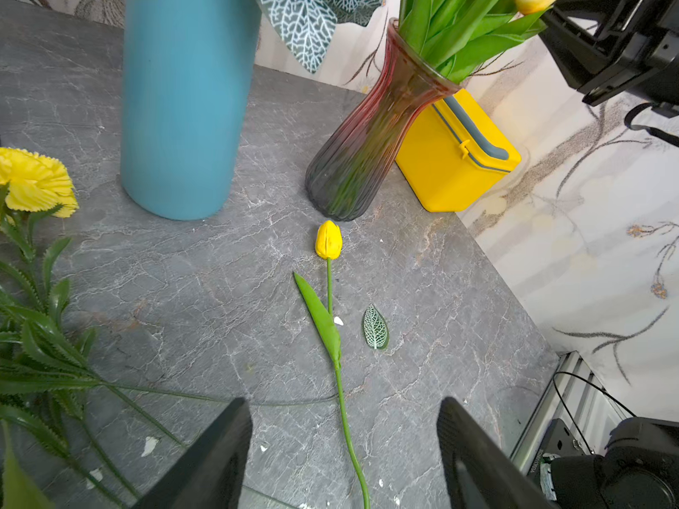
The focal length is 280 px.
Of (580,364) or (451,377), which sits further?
(580,364)

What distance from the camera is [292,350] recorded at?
28.1cm

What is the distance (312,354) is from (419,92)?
270 millimetres

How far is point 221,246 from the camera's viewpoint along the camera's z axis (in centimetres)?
29.9

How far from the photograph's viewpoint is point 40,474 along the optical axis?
0.17 meters

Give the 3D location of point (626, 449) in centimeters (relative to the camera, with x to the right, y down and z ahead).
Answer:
(27.1, 17.3, 26.8)

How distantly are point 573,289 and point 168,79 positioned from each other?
71.0 centimetres

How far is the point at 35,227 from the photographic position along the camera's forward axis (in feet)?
0.74

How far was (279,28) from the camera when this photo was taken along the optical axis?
15.2cm

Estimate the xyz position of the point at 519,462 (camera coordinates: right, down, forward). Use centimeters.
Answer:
(22.1, 24.0, 35.1)

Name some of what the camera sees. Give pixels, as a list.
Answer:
- dark red glass vase (363,150)

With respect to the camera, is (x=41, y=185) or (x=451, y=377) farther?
(x=451, y=377)

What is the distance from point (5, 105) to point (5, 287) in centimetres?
18.7

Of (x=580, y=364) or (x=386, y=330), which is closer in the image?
(x=386, y=330)

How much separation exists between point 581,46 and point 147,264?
41.7cm

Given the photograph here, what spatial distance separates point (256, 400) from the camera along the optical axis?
9.53 inches

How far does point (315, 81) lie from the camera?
609 millimetres

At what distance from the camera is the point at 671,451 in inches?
9.75
